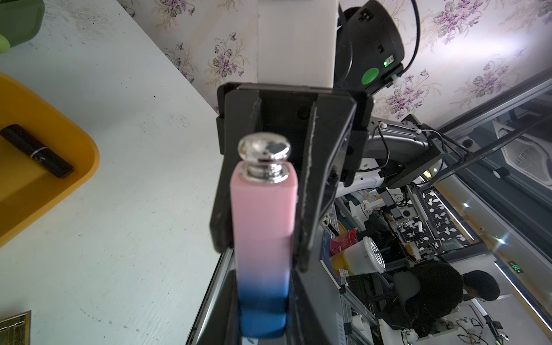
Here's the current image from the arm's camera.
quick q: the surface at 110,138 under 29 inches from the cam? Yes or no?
Yes
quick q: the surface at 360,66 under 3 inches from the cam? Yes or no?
No
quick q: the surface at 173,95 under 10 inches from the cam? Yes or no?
No
